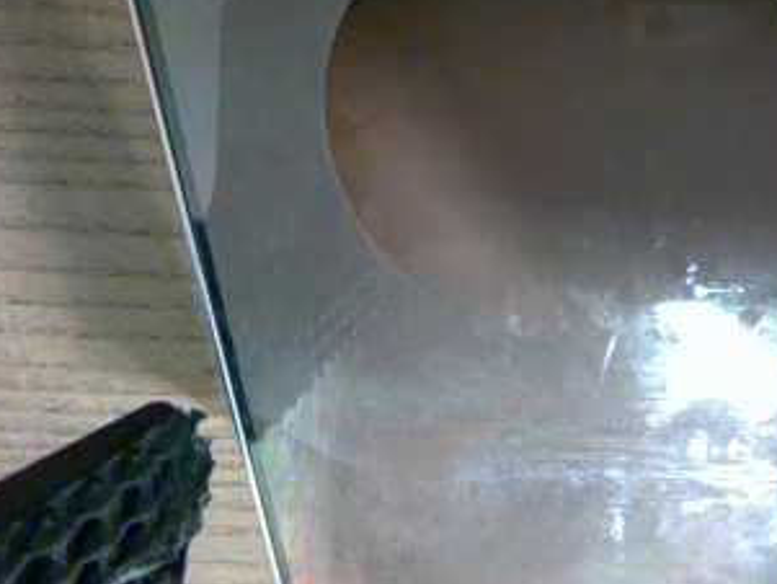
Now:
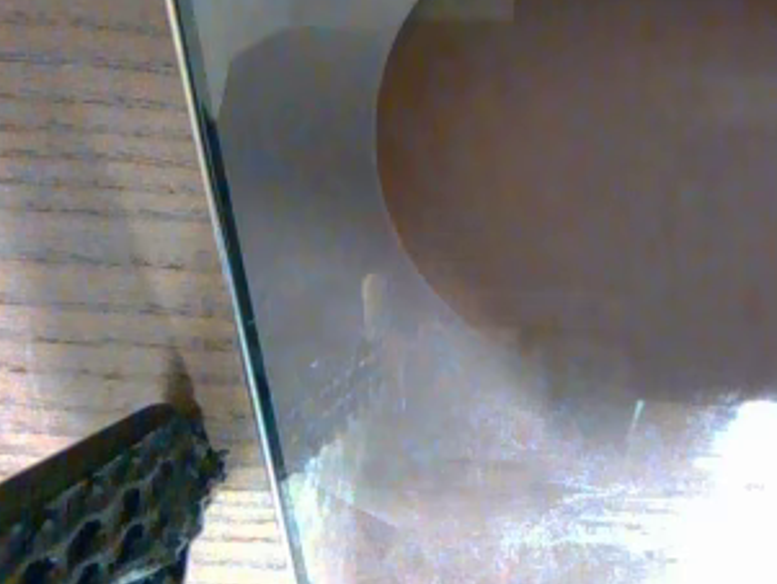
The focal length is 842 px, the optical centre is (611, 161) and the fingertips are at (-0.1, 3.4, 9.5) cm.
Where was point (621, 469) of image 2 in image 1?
[559, 411]
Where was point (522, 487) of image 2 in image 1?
[470, 429]
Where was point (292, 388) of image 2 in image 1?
[260, 343]
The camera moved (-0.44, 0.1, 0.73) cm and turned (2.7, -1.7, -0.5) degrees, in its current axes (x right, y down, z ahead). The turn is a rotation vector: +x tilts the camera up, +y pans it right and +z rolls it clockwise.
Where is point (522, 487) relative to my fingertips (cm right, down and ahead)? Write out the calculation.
Match in image 1: (470, 429)
Lens distortion: small
Corrected for the turn = (470, 429) rotated by (-2.7, 1.7, 0.5) degrees = (491, 471)
Shift in x = 491 - 522 = -31 px
Pixels from centre = 491 - 611 = -120 px
Depth = (focal length * move right - pixels from centre * move ahead) / shift = (842 * (-0.44) - (-120) * 0.73) / (-31) = (-370.48 - (-87.6)) / (-31) = -282.88 / (-31) = 9.1 cm
Right of the camera = (x - centre x) * depth / focal length = (522 - 611) * 9.1 / 842 = -1.0 cm
Down from the camera = (y - centre y) * depth / focal length = (487 - 161) * 9.1 / 842 = 3.5 cm
Offset = (right, down, depth) - fingertips = (-1.0, 3.5, 9.1) - (-0.1, 3.4, 9.5) = (-0.9, 0.1, -0.4) cm
Would the fingertips close on that exact spot? yes
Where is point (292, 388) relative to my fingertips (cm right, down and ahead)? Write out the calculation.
Match in image 1: (260, 343)
Lens distortion: small, but the parallax is too slight for a reliable depth
Depth by eye: about 9.3 cm
Right of the camera = (x - centre x) * depth / focal length = (292 - 611) * 9.3 / 842 = -3.5 cm
Down from the camera = (y - centre y) * depth / focal length = (388 - 161) * 9.3 / 842 = 2.5 cm
Offset = (right, down, depth) - fingertips = (-3.5, 2.5, 9.3) - (-0.1, 3.4, 9.5) = (-3.4, -0.9, -0.2) cm
Would the fingertips close on that exact spot? maybe
